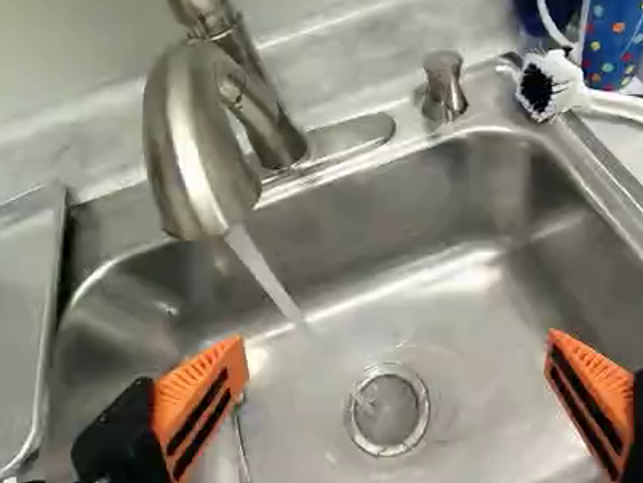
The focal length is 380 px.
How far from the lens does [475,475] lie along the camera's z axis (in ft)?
1.345

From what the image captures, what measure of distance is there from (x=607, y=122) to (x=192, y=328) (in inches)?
22.20

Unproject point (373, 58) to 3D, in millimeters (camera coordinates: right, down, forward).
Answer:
(65, -222, 467)

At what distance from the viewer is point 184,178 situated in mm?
194

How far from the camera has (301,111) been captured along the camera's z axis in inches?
19.77

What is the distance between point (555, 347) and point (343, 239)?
355mm

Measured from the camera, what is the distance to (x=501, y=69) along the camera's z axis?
450mm

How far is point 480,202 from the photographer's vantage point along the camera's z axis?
47.2 centimetres

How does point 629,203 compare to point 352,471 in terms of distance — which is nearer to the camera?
point 629,203

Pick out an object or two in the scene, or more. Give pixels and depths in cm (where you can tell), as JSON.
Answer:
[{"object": "white handle", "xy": [546, 5]}, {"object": "spoon-like utensil", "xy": [247, 461], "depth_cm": 50.6}, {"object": "faucet", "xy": [194, 152], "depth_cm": 19.5}]

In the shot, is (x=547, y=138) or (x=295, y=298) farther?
(x=295, y=298)

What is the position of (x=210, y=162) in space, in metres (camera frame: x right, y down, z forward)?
(-0.051, -0.037, 0.195)

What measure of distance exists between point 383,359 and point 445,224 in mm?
206

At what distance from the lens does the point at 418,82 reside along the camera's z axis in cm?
48.0

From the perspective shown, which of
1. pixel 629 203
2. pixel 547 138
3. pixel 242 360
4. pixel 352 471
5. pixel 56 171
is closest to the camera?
pixel 242 360

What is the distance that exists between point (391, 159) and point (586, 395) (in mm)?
339

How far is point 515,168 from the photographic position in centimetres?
41.3

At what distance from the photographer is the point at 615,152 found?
0.338 meters
